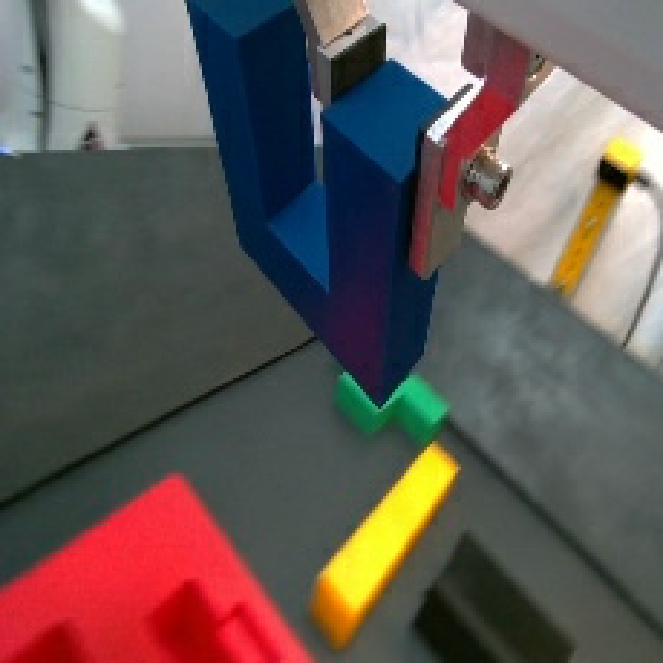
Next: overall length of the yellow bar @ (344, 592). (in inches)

7.9 inches.

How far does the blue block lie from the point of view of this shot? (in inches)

6.1 inches.

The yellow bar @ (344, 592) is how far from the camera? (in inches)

14.2 inches.

